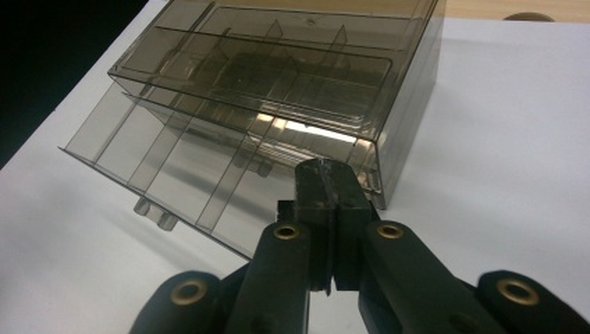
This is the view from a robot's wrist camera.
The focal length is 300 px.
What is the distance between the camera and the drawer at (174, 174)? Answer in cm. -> It's roughly 32.6 cm from the lens.
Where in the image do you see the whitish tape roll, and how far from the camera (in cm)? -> No whitish tape roll in view, so I can't say.
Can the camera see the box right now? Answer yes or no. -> yes
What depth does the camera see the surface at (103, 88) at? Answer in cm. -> Approximately 44.2 cm.
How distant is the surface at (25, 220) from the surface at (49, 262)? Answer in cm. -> About 8.5 cm.
